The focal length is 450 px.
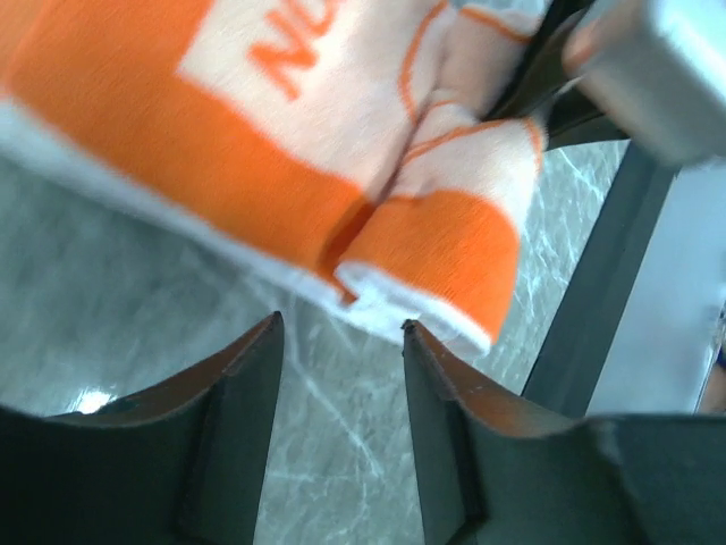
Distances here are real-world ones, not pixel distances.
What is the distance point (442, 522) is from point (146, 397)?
0.192 feet

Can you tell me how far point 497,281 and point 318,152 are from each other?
3.75 inches

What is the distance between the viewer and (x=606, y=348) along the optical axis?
45.1 cm

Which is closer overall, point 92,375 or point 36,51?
point 36,51

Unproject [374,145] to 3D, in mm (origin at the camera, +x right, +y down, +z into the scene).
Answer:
(6, -61, 211)

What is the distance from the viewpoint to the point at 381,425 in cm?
26.9

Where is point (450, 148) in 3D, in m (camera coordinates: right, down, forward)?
(0.040, -0.057, 0.197)

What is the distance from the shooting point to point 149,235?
173 mm

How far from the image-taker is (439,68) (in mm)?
226

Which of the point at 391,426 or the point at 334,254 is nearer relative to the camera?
the point at 334,254

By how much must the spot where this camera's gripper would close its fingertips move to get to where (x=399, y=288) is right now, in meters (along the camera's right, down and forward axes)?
(0.021, -0.012, 0.022)

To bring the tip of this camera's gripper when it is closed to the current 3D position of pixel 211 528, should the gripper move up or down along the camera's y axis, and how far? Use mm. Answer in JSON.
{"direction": "down", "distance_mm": 29}

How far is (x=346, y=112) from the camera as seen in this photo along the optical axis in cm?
20.5

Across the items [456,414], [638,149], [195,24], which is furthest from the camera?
[638,149]

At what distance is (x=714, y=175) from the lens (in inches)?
23.92

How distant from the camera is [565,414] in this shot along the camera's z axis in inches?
16.23

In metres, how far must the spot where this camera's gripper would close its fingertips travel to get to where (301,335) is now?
0.079

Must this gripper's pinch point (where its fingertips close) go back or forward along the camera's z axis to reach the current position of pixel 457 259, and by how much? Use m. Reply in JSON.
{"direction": "forward", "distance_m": 0.024}

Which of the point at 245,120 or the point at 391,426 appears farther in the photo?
the point at 391,426

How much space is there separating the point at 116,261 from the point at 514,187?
0.162 metres

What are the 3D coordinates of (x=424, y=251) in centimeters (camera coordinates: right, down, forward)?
(2.5, -0.9, 17.5)

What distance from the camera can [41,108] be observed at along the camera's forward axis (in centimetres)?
13.9

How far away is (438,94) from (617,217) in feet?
0.987

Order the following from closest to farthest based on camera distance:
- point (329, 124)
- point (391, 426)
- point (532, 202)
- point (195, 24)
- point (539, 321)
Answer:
point (195, 24) < point (329, 124) < point (391, 426) < point (532, 202) < point (539, 321)

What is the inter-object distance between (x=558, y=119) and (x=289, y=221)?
12.8cm

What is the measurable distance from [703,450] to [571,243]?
0.389 metres

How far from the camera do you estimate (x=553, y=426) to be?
6.4 cm
